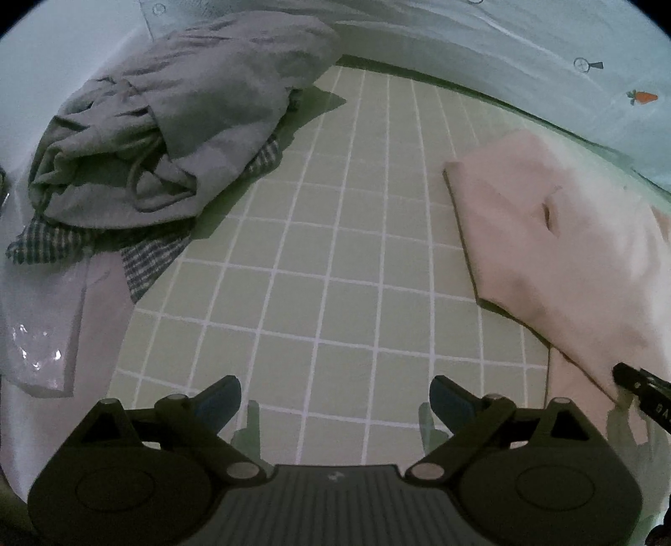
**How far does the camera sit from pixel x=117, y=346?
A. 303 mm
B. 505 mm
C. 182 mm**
C.

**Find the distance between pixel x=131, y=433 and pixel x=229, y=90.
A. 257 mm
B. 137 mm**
A.

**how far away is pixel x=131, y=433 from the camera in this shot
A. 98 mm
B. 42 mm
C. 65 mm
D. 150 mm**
C.

